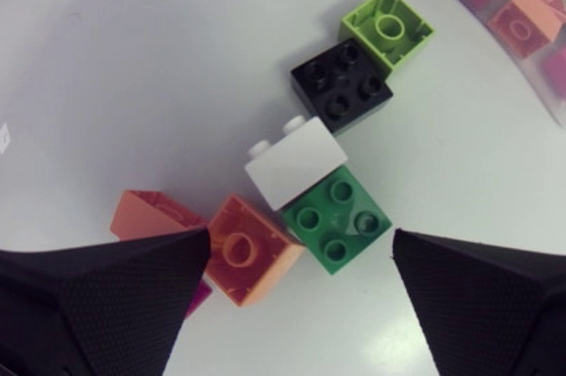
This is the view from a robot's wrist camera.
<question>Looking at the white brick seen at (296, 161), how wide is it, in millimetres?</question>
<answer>19 mm</answer>
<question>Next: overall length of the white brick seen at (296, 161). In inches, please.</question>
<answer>1.2 in</answer>
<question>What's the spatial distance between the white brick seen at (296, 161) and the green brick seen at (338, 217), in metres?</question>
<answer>0.028 m</answer>
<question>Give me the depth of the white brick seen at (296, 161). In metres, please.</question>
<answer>0.107 m</answer>
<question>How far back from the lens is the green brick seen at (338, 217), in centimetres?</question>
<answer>11.5 cm</answer>
